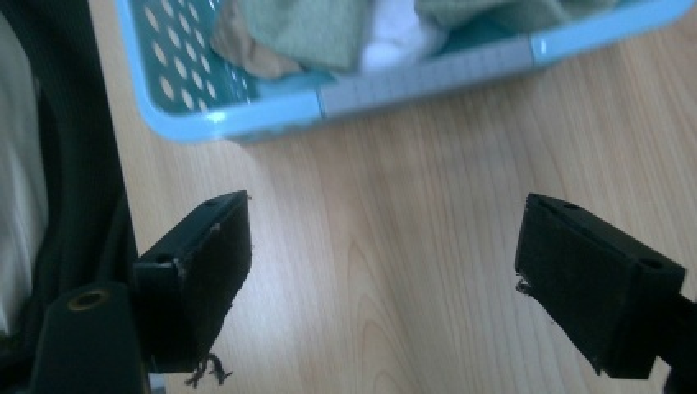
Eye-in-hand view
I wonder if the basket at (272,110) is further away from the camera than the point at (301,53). no
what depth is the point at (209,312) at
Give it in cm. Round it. It's 7 centimetres away.
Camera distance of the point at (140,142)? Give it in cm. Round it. 21 centimetres.
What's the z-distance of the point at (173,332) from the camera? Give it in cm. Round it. Depth: 7 centimetres.
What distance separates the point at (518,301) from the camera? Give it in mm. The depth is 206 millimetres.
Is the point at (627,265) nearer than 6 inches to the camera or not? yes
